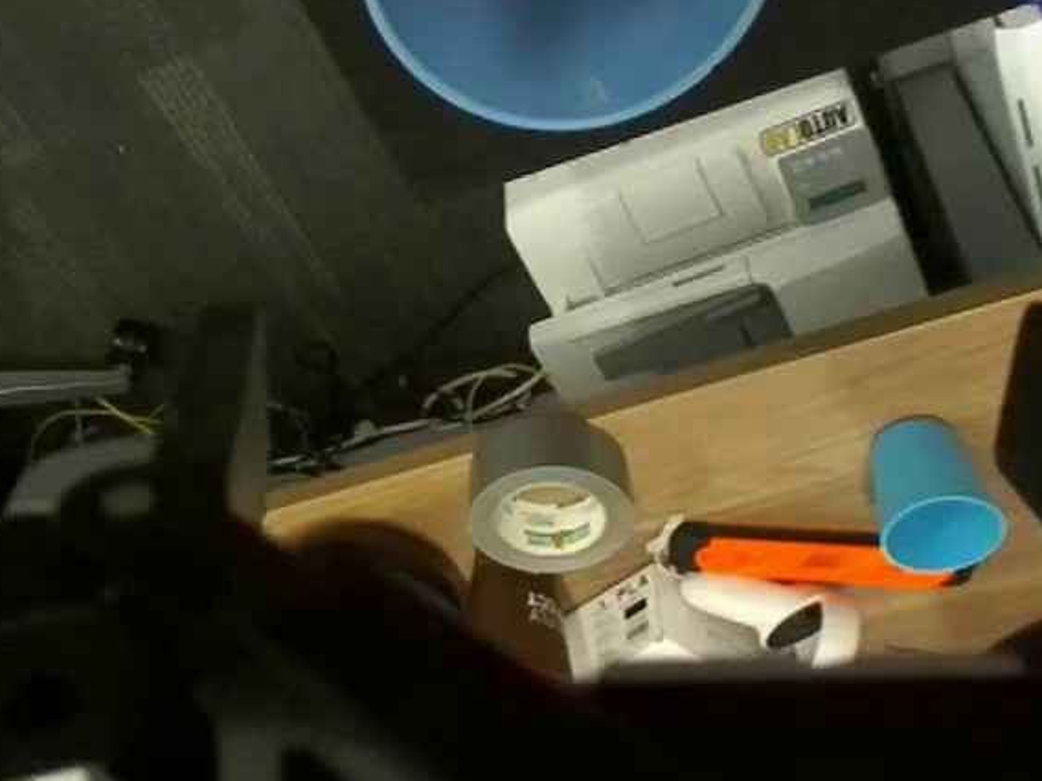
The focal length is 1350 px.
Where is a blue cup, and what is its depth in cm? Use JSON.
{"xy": [940, 519], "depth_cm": 87.4}
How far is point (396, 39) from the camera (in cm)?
29.6
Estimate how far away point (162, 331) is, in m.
1.727
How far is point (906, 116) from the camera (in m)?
1.378
